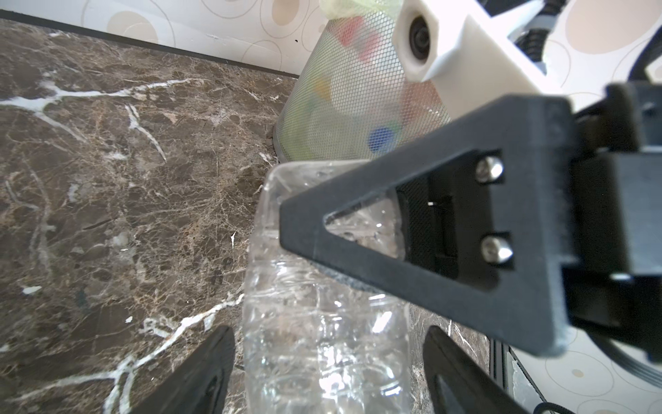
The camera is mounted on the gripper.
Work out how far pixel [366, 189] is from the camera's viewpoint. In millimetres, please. 68 millimetres.
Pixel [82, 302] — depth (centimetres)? 16.0 centimetres from the camera.
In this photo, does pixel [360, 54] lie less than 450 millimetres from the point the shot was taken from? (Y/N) Y
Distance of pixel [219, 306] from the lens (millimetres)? Looks like 212 millimetres.
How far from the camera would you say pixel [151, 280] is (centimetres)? I'd say 19.0 centimetres.
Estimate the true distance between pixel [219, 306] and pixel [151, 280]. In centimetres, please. Around 5.8 centimetres.
